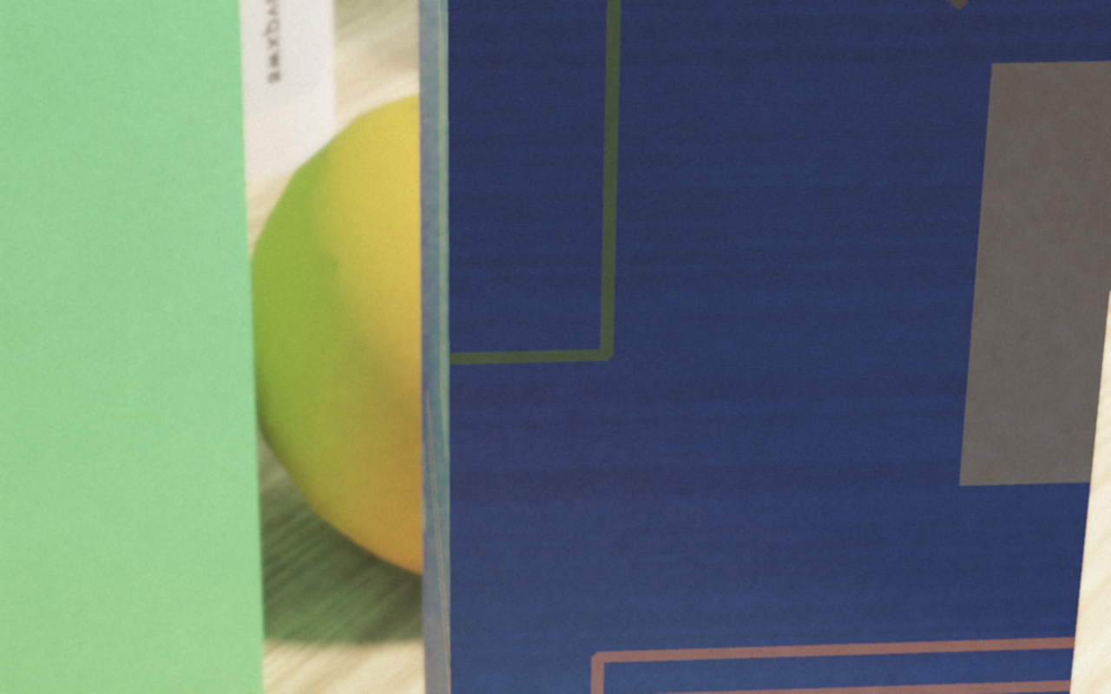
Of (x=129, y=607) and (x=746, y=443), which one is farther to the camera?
(x=129, y=607)

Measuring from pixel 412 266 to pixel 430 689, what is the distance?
0.413ft

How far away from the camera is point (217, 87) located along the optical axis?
1.501 feet

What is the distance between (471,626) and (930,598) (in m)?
0.04

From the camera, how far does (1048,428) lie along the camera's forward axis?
0.32m

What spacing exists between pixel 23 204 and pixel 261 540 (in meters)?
0.11

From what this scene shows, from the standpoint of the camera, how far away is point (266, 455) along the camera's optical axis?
580mm

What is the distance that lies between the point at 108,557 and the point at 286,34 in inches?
8.22

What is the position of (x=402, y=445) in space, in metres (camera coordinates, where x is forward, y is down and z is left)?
(0.504, 0.015, 0.023)

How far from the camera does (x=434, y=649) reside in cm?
37.0

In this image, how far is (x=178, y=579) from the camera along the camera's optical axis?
1.610 feet

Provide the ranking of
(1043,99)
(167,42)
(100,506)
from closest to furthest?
(1043,99) < (167,42) < (100,506)

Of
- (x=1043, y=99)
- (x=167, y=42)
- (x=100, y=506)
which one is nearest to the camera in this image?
(x=1043, y=99)

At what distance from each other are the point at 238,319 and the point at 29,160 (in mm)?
40

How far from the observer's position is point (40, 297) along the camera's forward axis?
18.24 inches

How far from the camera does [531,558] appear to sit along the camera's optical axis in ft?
1.04

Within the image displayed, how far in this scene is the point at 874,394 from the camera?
1.027 ft

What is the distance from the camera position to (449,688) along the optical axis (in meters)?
0.33

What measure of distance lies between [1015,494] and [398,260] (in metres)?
0.20

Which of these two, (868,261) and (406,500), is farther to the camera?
(406,500)

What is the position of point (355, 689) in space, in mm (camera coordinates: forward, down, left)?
(516, 53, 31)

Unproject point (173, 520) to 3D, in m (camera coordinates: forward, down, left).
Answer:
(0.486, 0.025, 0.056)
